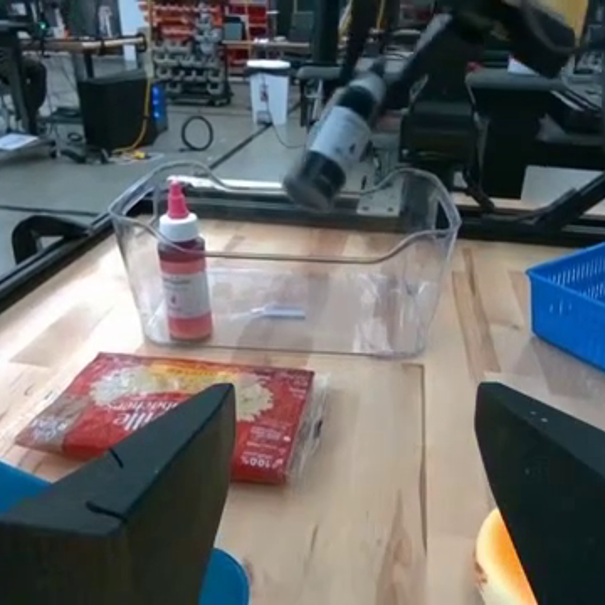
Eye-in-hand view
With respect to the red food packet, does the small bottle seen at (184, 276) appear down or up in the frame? up
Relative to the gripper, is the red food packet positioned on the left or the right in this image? left
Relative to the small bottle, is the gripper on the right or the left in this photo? right
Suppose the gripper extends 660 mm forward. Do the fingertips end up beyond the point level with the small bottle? yes
